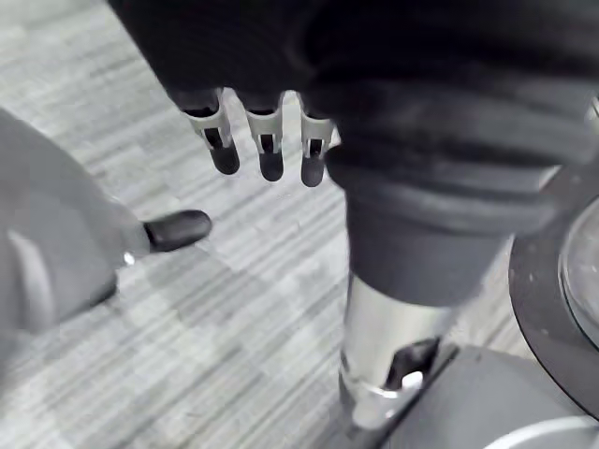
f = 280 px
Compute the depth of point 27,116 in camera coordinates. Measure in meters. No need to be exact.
That's 0.51m.
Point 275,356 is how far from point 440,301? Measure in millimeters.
Approximately 551mm.
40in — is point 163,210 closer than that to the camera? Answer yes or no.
yes
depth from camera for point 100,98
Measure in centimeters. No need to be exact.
Depth: 54cm.
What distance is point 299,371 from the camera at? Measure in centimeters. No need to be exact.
That's 56cm.
